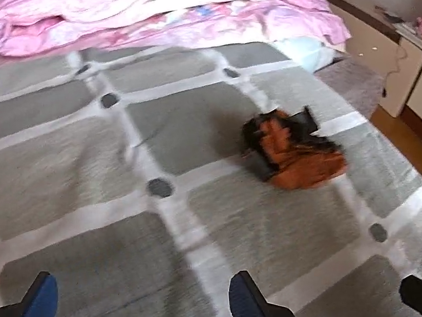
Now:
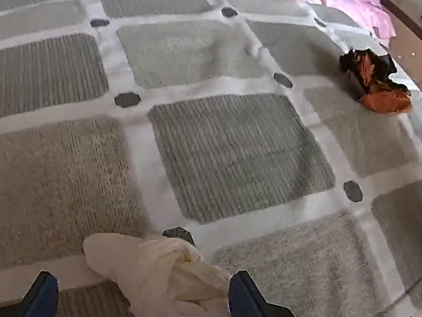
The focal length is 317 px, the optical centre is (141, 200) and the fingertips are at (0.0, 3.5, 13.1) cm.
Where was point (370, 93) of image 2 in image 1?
[282, 169]
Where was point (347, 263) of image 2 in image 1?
out of view
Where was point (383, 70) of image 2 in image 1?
[300, 132]
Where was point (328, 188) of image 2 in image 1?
out of view
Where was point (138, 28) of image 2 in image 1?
[5, 154]
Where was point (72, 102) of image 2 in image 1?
out of view
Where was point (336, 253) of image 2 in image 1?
out of view
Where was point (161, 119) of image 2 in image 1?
[10, 281]
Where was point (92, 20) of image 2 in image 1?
out of view
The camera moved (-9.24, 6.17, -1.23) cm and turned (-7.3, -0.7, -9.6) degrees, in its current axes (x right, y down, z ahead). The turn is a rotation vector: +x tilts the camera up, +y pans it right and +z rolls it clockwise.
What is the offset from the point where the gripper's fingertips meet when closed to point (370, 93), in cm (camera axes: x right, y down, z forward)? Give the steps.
Same point in image 1: (282, 169)
Lens distortion: too large to triangulate
Depth ≈ 20.5 cm
Right of the camera ≈ 19.3 cm
Down from the camera ≈ -9.1 cm
From the fingertips = (right, down, depth) - fingertips = (19.3, -9.1, 20.5) - (0.0, 3.5, 13.1) = (19.3, -12.6, 7.4) cm
If I closed now, would that point be between the fingertips? no
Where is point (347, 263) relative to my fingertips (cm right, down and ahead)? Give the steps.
Same point in image 1: out of view, so can't triangulate
Depth ≈ 15.1 cm
Right of the camera ≈ 11.8 cm
Down from the camera ≈ 3.6 cm
From the fingertips = (right, down, depth) - fingertips = (11.8, 3.6, 15.1) - (0.0, 3.5, 13.1) = (11.8, 0.1, 2.0) cm
If I closed now, would that point be between the fingertips? no
